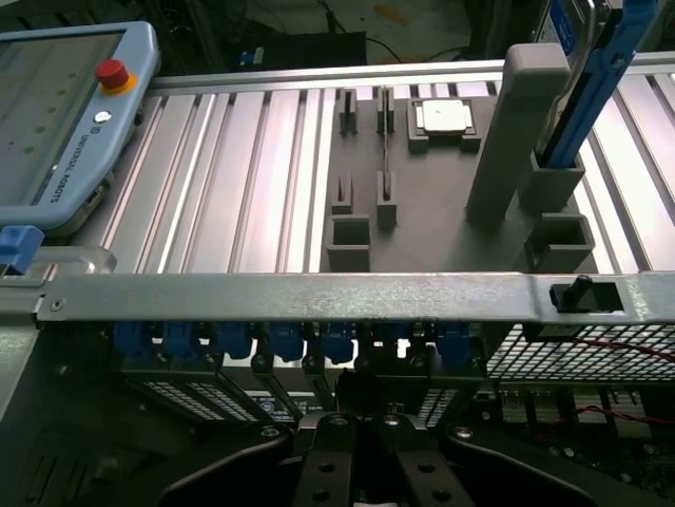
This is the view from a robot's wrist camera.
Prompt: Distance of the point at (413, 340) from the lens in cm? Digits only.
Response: 16.0

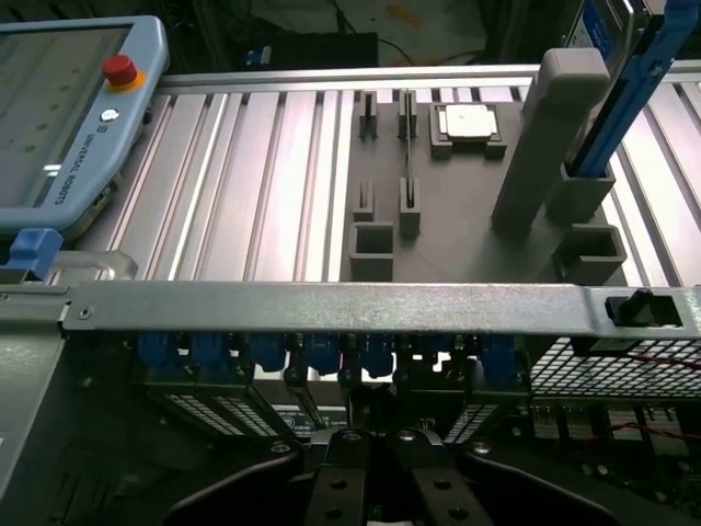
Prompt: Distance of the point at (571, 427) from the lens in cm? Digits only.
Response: 23.1

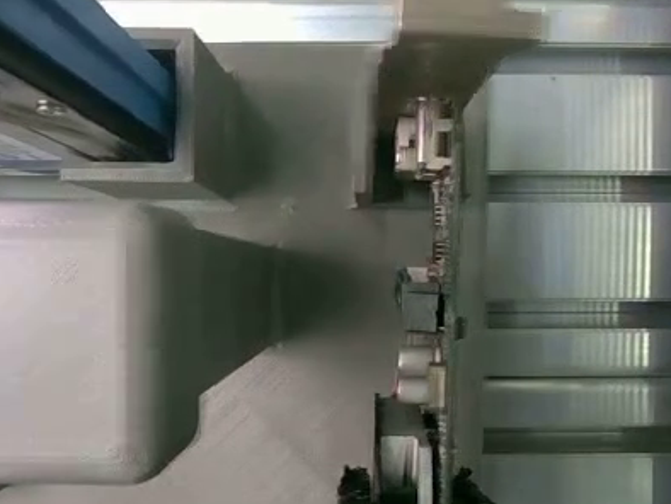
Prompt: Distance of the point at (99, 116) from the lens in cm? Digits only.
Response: 13.8

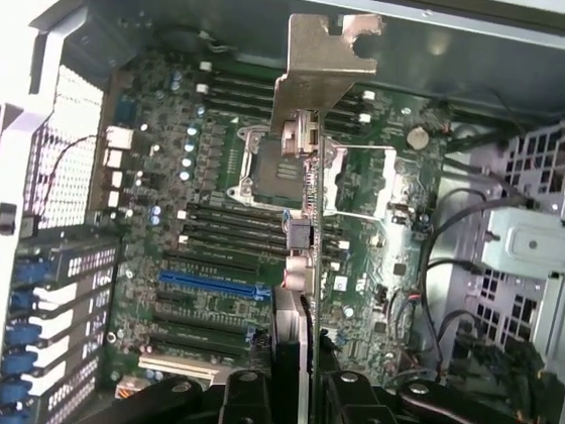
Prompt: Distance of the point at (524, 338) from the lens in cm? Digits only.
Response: 31.3

